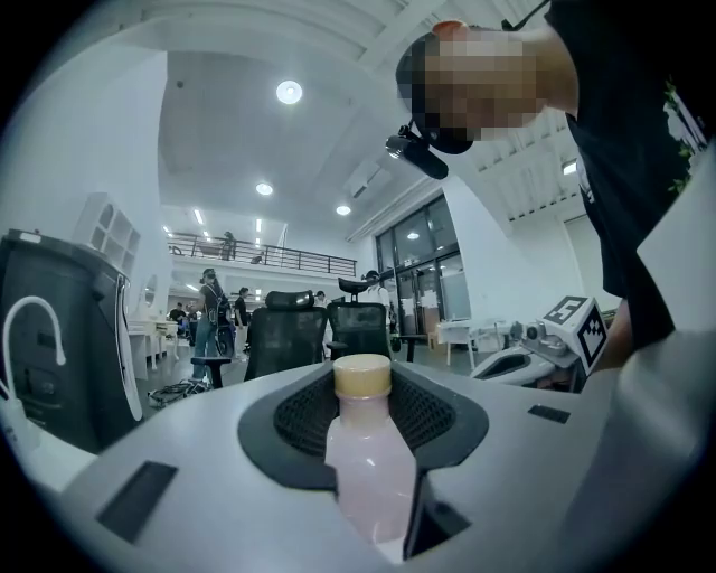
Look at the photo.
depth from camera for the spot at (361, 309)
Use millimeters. Approx. 1445 mm
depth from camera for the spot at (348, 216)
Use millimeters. Approx. 6726 mm
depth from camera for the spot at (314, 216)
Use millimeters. Approx. 6504 mm
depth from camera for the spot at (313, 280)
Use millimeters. Approx. 5906 mm
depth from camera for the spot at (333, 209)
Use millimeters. Approx. 6281 mm
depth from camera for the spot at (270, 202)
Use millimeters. Approx. 5370 mm
